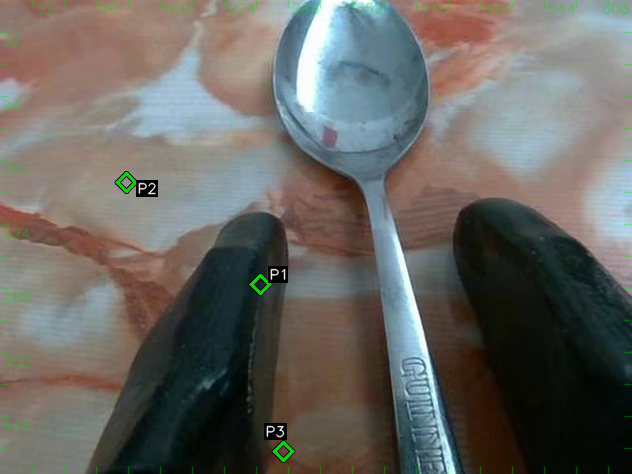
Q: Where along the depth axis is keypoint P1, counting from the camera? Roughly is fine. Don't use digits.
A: Eight centimetres.
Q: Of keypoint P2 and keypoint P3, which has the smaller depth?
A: Keypoint P3.
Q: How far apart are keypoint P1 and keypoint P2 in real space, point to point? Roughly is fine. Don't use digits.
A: Seven centimetres.
